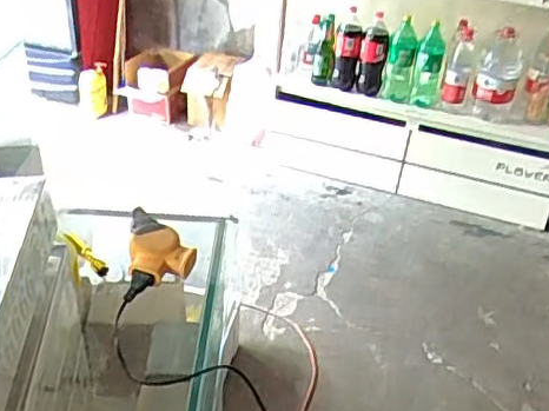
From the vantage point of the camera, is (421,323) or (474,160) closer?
(421,323)

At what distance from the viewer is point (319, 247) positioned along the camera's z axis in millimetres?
2181

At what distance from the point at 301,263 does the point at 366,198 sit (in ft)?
1.768

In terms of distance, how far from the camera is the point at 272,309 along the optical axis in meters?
1.900

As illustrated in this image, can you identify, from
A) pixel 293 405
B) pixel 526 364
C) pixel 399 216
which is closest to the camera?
pixel 293 405

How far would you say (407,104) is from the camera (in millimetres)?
2641

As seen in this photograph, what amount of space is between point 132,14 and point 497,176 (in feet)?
5.151

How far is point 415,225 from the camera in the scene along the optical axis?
2425mm

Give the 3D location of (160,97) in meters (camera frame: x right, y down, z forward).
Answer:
(-0.440, -0.418, 2.585)

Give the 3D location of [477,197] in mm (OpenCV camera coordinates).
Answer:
(763, -30, 2528)

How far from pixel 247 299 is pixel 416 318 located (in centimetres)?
51.3

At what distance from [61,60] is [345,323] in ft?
4.879

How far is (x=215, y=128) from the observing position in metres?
2.667

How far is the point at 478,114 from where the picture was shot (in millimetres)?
2645

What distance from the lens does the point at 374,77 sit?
269.2 centimetres

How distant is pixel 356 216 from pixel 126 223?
1.608 m

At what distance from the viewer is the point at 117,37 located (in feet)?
8.536

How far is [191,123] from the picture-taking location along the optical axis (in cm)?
267.3

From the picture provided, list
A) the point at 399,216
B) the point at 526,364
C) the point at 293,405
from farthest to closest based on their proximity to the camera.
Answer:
the point at 399,216 > the point at 526,364 > the point at 293,405

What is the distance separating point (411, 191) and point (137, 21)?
4.229 feet

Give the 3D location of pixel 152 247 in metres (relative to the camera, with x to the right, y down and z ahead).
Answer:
(-0.139, 0.048, 0.757)

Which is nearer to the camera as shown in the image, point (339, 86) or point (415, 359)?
point (415, 359)
